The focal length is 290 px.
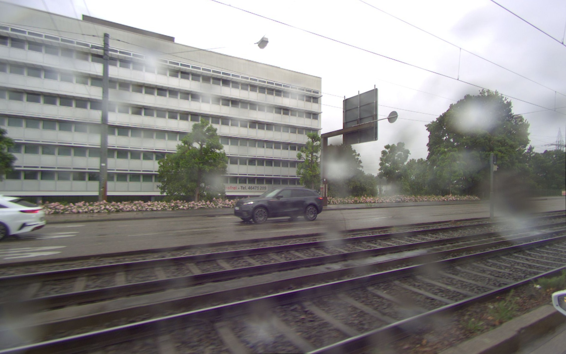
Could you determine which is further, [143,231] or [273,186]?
[273,186]

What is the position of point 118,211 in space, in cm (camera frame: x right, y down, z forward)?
(-990, 184, 1720)

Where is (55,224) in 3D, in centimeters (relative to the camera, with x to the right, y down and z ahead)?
(-1003, 188, 1267)

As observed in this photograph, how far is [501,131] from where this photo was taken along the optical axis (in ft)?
142

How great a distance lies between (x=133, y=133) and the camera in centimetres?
4582

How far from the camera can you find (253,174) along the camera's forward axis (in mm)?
54297

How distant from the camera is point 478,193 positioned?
46.7m

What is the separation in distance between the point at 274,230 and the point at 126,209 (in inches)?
498

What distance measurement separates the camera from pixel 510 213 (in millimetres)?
16991

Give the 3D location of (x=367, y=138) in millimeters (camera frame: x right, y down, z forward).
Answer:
(5888, -2779, 20818)

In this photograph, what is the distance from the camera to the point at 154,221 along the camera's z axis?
43.4 ft

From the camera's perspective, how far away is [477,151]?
138 feet

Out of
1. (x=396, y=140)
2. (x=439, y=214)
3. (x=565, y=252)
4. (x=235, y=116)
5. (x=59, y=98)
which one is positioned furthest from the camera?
(x=235, y=116)

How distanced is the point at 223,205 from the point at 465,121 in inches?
1583

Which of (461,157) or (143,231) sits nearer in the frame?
(143,231)

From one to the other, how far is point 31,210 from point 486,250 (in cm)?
1372

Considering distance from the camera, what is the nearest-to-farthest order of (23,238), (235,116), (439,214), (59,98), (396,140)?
1. (23,238)
2. (439,214)
3. (396,140)
4. (59,98)
5. (235,116)

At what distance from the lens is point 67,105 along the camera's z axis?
41748 millimetres

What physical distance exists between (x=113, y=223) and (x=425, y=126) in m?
48.0

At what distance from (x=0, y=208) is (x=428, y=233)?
1429cm

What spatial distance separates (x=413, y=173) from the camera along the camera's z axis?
65382mm

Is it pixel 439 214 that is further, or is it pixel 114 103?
pixel 114 103

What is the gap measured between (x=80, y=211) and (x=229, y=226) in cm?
1196
